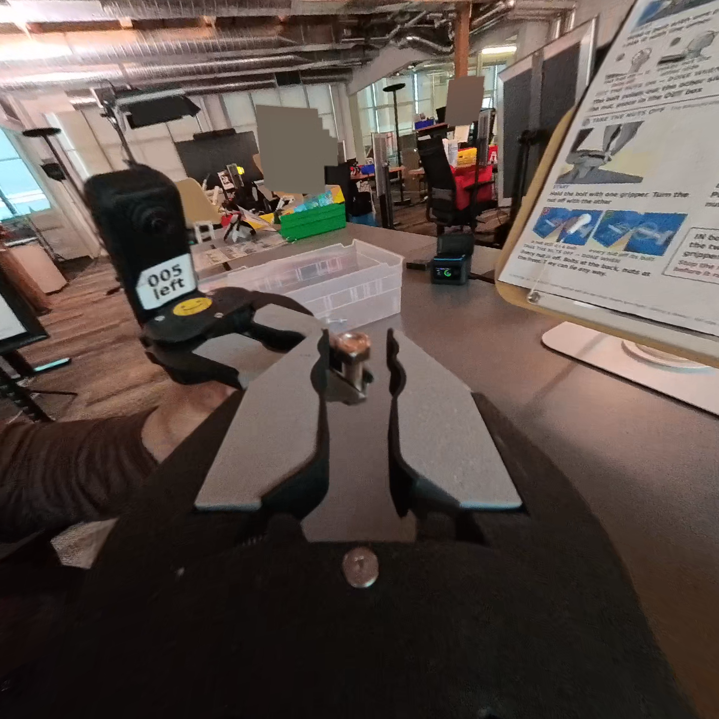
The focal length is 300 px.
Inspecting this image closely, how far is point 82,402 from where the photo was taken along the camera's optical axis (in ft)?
6.423

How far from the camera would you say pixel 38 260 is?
446.3cm

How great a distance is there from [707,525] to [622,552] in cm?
6.6

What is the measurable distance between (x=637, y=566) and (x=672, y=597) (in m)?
0.019

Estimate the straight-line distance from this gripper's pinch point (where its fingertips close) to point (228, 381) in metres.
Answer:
0.076

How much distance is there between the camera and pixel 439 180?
8.349 feet

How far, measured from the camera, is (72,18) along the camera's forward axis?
299.5 centimetres

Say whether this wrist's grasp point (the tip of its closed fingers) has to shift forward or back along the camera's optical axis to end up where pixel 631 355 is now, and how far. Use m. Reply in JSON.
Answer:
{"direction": "forward", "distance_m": 0.207}

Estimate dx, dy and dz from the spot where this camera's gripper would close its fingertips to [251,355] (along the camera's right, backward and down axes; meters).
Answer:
(-0.060, -0.016, 0.012)

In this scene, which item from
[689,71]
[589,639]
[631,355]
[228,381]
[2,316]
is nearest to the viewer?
[589,639]

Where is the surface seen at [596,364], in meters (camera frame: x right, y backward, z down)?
(0.282, -0.359, 0.006)

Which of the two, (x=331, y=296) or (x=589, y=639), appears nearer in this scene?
(x=589, y=639)

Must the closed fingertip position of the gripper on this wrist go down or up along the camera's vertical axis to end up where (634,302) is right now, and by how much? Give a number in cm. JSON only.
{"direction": "up", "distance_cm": 3.8}

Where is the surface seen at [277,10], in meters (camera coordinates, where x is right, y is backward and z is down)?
(-0.976, -3.582, -4.142)

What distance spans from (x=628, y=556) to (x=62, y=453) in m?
0.475

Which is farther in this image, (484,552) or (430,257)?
(430,257)

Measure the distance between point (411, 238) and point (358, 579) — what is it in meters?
1.041

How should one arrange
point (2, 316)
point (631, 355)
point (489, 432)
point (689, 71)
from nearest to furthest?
point (489, 432) → point (689, 71) → point (631, 355) → point (2, 316)

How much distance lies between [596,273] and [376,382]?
0.867ft

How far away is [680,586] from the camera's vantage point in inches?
7.37

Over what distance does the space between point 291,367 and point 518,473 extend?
0.074 meters

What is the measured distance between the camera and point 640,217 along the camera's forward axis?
27.9 centimetres

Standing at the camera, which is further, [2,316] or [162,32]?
[162,32]

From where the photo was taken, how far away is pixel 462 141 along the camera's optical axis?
13.349 ft

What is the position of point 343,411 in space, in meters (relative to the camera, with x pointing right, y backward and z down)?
(-0.019, -0.368, 0.063)

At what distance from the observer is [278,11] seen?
11.765 ft

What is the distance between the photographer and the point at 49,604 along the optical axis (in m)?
0.235
